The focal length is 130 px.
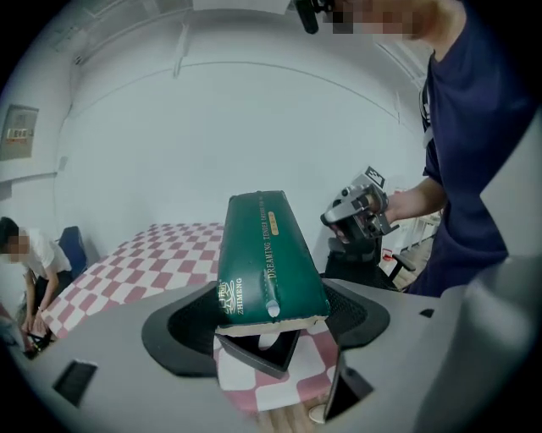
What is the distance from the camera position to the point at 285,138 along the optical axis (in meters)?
0.880

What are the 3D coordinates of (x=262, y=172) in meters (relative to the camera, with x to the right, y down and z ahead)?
(-0.058, -0.342, 0.925)

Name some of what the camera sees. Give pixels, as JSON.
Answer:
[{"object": "black container", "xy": [259, 350]}, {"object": "packet", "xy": [266, 253]}]

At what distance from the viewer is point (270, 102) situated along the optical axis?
2.557 ft

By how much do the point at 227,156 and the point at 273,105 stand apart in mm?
543

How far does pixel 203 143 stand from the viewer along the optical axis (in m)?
0.777

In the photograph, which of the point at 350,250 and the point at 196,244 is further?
the point at 350,250

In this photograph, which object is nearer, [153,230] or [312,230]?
[153,230]

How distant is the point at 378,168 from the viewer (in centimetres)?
111.8

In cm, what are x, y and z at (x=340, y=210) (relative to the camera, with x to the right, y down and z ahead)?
(13.3, -1.4, 22.7)

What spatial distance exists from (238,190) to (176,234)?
0.534 meters

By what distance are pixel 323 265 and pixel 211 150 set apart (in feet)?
5.115

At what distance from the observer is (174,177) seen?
31.30 inches

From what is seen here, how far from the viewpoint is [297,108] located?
2.709ft

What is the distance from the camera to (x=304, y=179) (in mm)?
1005

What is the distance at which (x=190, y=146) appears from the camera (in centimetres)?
76.1

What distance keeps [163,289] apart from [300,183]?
1053mm
